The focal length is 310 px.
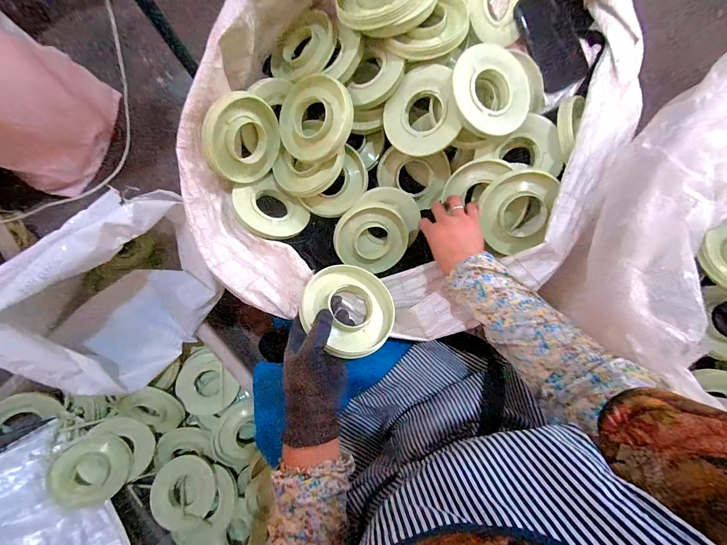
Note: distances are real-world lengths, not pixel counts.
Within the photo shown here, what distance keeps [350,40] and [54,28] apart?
143.5 cm

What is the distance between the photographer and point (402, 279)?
20.23 inches

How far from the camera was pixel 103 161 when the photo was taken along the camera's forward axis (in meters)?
0.976

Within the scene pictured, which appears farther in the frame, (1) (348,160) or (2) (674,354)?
(1) (348,160)

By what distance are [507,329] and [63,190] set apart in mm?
1311

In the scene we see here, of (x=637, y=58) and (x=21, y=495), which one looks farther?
(x=21, y=495)

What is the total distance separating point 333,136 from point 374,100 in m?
0.102

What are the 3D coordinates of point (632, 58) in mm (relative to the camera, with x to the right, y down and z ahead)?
(413, -328, 476)

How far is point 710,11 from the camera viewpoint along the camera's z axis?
145.1cm

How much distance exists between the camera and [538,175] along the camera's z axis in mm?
458

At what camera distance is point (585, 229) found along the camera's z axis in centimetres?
46.1

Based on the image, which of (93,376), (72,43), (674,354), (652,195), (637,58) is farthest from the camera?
(72,43)

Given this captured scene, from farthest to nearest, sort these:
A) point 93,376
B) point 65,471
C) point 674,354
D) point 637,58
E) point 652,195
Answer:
point 65,471
point 93,376
point 637,58
point 652,195
point 674,354

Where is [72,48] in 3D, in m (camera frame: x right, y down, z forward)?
(-1.163, -0.894, 1.240)

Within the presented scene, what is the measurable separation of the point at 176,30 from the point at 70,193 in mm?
615

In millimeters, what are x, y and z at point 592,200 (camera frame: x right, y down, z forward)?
(332, -104, 450)

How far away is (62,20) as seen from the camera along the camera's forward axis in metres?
1.173

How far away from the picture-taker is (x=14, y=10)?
1.062m

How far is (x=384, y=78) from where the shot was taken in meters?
0.501

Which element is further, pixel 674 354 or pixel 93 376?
pixel 93 376

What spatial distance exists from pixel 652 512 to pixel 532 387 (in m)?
0.215

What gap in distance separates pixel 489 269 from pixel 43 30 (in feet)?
5.813

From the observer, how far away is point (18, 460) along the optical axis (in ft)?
1.971
